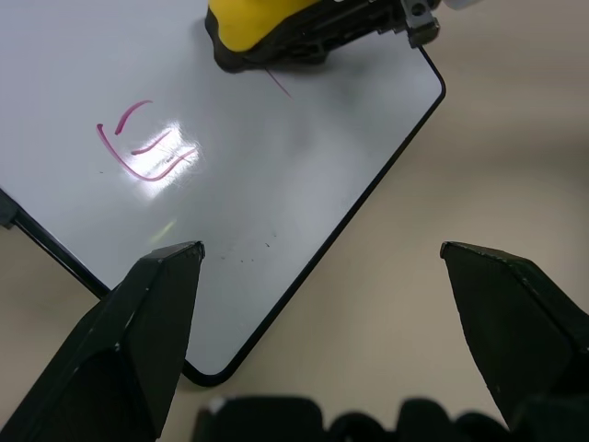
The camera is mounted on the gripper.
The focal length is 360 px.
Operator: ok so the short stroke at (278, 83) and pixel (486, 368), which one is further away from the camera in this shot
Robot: The short stroke at (278, 83).
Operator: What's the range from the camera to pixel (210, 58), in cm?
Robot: 18.3 cm.
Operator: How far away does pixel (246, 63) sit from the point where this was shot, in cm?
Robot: 19.1 cm.
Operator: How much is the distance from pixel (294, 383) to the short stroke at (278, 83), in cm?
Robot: 15.8 cm.
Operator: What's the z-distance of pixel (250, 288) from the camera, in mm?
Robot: 175 mm.
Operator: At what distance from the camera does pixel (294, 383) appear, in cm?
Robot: 17.4 cm.
